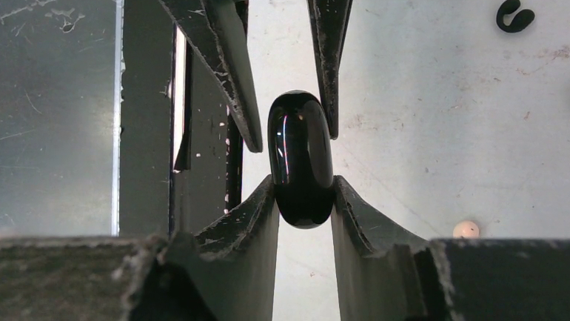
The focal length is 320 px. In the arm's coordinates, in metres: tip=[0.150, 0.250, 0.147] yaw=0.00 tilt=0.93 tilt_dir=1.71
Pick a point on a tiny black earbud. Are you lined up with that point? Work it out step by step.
Tiny black earbud: pixel (524, 17)
Where the gripper would land if it went straight down: (304, 181)
Offset right in the image: about 0.151 m
Offset up in the image: about 0.117 m
Image right, in the arm's axes = (cos(yaw), sin(yaw)) = (cos(0.00), sin(0.00)) = (1.000, 0.000)
Image up, in the arm's axes = (-sin(yaw), cos(yaw)) = (0.000, 1.000)
Move = offset right * image right + offset up * image up = 0.151 * (1.000, 0.000) + 0.117 * (0.000, 1.000) = (0.151, 0.117) m
Goal = tip + move = (0.150, 0.250) + (0.151, 0.117) = (0.301, 0.367) m
Distance to move = sqrt(0.151^2 + 0.117^2) = 0.191 m
Lined up (within 0.02 m)? 0.191 >= 0.02, so no
